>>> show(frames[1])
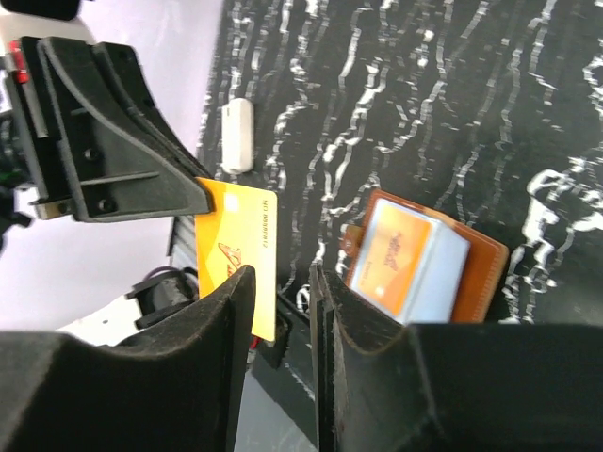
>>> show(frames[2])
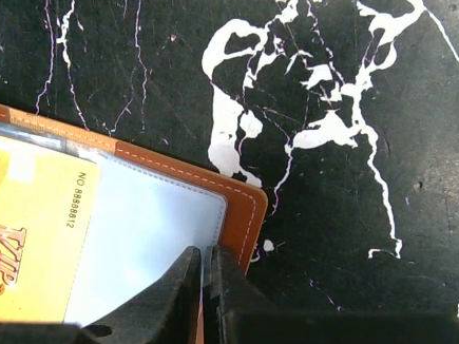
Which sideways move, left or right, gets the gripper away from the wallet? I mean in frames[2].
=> Right
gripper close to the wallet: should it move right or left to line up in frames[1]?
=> Right
